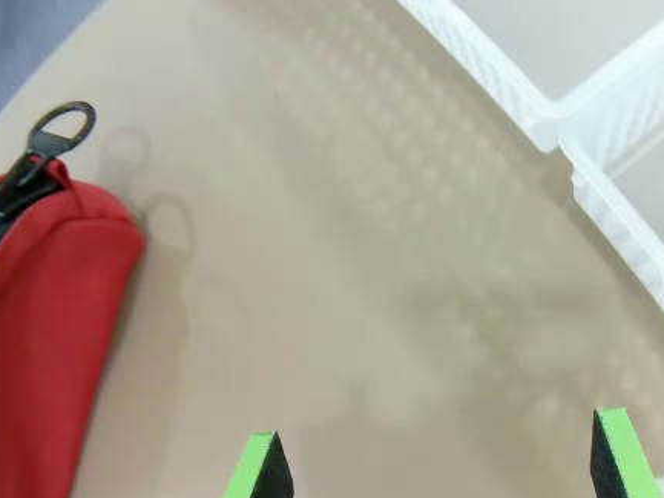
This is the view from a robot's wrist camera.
| depth at the red pouch at (20, 363) | 0.248 meters |
| lens-to-pixel (611, 347) distance | 0.223 meters |
| true distance pixel (40, 74) to the red pouch at (20, 363) | 0.230 meters |
